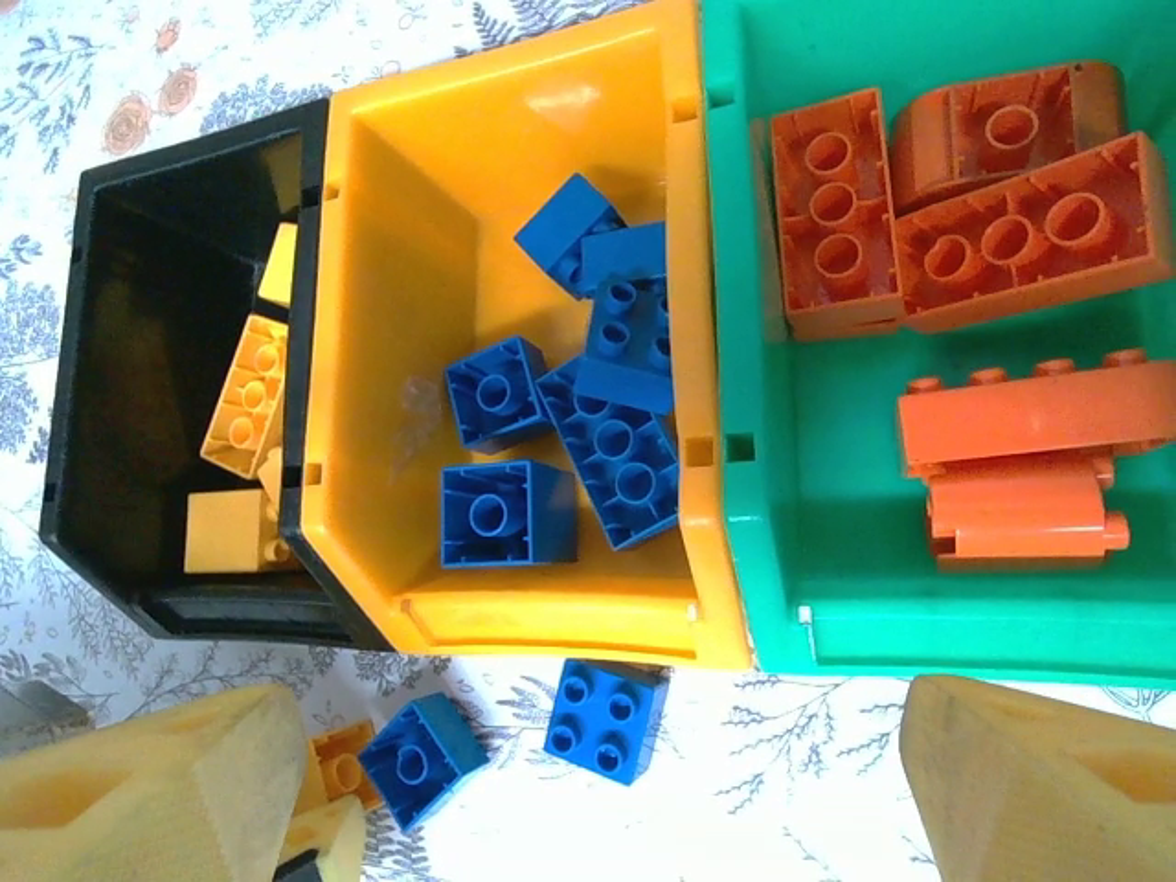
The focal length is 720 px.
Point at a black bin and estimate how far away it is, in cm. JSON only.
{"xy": [157, 313], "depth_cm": 28.3}
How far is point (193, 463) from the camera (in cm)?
29.5
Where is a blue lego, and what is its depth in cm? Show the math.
Pixel: (607, 719)
Endpoints: (554, 706), (654, 731)
Size in the image = sqrt((654 - 554)**2 + (731 - 706)**2) = 103 px
Real size ~ 3.3 cm
Distance = focal length * real size / size in the image = 720 * 3.3 / 103 = 23.1 cm
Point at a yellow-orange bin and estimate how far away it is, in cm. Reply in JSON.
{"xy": [395, 204], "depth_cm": 23.7}
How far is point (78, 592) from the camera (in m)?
0.35
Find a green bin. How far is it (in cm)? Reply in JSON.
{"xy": [809, 554], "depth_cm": 22.3}
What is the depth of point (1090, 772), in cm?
6.7
